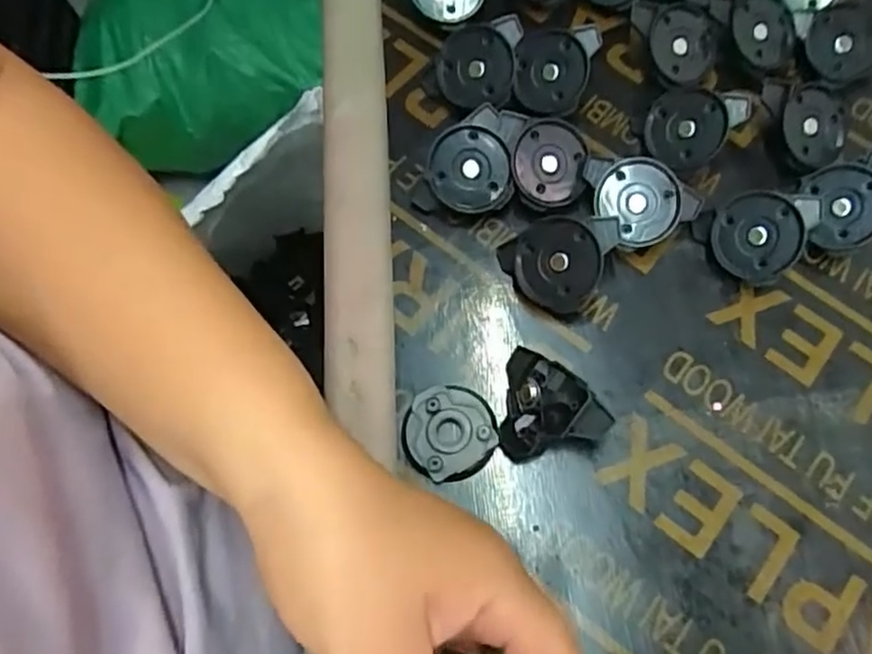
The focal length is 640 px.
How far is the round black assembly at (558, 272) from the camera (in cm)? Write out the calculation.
Opposite edges: (499, 246), (614, 246)
Physical size: about 5.6 cm
Size in the image = 614 - 499 = 115 px
Depth = focal length * physical size / size in the image = 640 * 5.6 / 115 = 31.2 cm
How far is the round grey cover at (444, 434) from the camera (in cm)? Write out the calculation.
Opposite edges: (401, 434), (498, 434)
Physical size: about 4.4 cm
Size in the image = 498 - 401 = 97 px
Depth = focal length * physical size / size in the image = 640 * 4.4 / 97 = 29.0 cm
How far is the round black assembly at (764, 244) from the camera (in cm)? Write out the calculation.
Opposite edges: (708, 238), (806, 238)
Physical size: about 4.9 cm
Size in the image = 806 - 708 = 98 px
Depth = focal length * physical size / size in the image = 640 * 4.9 / 98 = 32.0 cm
